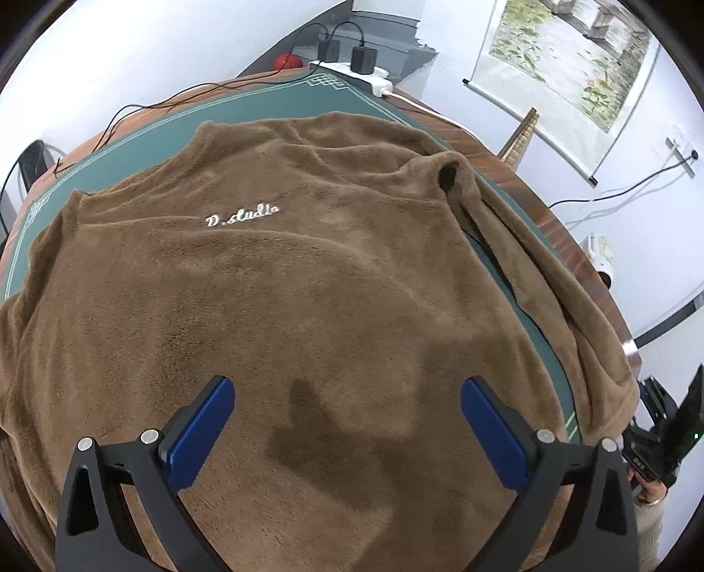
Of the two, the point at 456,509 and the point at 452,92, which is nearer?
the point at 456,509

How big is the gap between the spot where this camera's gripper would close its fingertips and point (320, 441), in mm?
62

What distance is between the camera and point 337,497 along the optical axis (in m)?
0.139

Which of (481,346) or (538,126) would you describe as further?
(538,126)

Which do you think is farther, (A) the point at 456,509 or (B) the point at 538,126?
(B) the point at 538,126

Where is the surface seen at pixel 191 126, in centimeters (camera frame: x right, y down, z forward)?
(-26.1, -29.2, 32.9)

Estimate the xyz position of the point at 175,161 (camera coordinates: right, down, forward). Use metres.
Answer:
(-0.199, -0.162, 0.239)

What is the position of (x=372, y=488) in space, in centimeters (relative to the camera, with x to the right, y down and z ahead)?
(1.7, 12.1, 14.2)

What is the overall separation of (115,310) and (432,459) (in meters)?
0.262

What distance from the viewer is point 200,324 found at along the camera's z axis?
17.0 centimetres

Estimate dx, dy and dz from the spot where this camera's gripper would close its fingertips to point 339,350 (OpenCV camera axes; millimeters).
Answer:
(-5, -1, 51)

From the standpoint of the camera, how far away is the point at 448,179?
10.16 inches

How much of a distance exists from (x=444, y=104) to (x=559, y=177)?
2.478ft

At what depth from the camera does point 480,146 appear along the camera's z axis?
1.298 feet

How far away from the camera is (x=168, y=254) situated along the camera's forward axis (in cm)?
18.3

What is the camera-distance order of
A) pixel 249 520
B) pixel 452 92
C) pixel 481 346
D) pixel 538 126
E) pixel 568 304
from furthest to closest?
pixel 452 92 → pixel 538 126 → pixel 568 304 → pixel 481 346 → pixel 249 520

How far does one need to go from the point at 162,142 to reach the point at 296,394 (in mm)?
435

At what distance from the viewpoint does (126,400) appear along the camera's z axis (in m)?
0.138

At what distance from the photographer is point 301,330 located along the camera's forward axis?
0.184 m

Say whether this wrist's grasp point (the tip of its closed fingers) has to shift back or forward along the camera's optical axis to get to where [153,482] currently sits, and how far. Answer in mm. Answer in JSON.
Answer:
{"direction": "back", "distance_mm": 88}

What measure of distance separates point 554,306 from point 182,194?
16.24 inches

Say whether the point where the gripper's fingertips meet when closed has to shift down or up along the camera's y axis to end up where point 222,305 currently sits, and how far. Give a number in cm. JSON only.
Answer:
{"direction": "up", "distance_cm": 3.1}

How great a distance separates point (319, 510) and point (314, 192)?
0.254 meters

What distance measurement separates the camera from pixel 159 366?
0.153m

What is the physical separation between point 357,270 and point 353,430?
11.6 centimetres

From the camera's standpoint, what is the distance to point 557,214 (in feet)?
2.947

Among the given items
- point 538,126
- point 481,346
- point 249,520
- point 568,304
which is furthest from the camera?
point 538,126
